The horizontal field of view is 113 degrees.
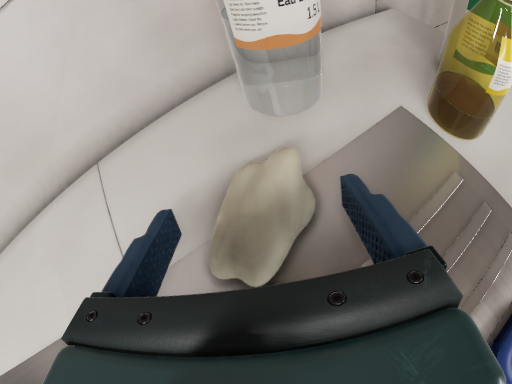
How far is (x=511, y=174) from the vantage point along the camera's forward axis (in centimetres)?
17.2

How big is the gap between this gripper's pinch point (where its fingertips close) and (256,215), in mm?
8

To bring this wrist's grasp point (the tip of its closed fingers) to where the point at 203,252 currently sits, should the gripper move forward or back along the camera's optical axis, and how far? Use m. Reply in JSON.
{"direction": "forward", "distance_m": 0.047}

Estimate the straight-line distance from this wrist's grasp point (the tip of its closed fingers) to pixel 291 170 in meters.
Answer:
0.04

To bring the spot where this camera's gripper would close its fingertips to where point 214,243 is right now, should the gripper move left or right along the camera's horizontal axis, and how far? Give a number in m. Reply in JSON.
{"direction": "left", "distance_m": 0.027}

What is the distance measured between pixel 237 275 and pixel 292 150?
0.10 meters

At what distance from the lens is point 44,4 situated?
0.13 m

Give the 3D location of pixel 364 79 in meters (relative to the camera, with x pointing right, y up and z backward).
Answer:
(0.127, 0.131, -0.264)

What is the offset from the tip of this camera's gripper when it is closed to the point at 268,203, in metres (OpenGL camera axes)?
(0.008, 0.002, -0.008)

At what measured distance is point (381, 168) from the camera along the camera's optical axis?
0.672ft

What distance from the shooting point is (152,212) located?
229 mm

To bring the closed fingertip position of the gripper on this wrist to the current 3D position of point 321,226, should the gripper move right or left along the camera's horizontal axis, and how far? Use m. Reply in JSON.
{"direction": "right", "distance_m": 0.050}

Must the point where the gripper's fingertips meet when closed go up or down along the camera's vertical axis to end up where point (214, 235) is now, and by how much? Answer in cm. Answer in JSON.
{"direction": "down", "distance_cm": 2.0}

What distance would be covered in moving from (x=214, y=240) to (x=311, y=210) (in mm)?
75

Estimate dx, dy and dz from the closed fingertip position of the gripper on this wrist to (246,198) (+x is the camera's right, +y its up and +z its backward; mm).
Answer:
(-7, 5, -21)

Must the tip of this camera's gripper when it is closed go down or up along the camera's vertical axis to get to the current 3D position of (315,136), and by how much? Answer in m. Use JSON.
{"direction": "up", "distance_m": 0.061}

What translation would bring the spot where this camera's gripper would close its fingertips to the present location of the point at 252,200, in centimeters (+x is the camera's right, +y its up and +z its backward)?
(-0.2, 0.4, -1.3)

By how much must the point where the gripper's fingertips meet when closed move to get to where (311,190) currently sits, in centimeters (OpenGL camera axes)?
(4.5, 1.0, -5.5)

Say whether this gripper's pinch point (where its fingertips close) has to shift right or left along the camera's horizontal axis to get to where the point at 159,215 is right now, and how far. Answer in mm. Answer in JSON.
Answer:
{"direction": "left", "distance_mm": 57}

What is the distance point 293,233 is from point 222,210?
5.4 centimetres
